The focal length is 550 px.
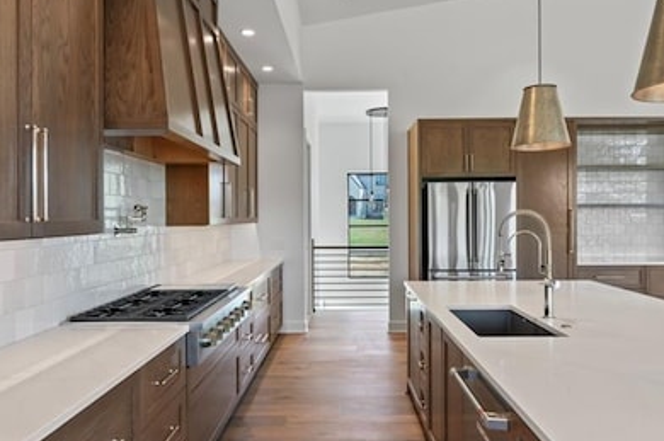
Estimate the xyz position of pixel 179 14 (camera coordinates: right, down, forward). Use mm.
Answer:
(-757, -1027, 2732)

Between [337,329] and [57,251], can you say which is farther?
[337,329]

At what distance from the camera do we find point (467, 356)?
1973 millimetres

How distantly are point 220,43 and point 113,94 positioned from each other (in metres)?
2.09

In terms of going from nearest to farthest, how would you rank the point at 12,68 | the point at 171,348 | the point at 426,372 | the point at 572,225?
the point at 12,68 → the point at 171,348 → the point at 426,372 → the point at 572,225

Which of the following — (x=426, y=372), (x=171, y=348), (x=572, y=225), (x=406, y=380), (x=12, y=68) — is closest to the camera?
(x=12, y=68)

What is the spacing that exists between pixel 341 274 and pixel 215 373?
309 inches

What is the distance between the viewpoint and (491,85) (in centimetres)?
613

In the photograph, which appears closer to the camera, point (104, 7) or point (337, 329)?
point (104, 7)

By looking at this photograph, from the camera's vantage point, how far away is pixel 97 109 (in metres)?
2.17

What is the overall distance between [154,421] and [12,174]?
40.0 inches

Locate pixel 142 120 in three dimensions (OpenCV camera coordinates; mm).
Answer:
(-773, -411, 2254)

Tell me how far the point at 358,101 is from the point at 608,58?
12.0 feet

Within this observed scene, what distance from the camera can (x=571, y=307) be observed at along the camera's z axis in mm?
2742

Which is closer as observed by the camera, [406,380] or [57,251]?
[57,251]

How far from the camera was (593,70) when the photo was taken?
6.03 metres

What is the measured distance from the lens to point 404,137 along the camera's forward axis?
619 centimetres

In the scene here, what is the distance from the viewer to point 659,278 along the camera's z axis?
5.30 meters

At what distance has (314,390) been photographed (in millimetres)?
4195

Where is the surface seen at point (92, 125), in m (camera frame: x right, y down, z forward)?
(-0.92, -0.37, 2.13)

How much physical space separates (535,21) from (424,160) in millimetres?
2192

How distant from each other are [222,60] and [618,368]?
3292 mm

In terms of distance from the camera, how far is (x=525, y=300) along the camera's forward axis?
2.94m
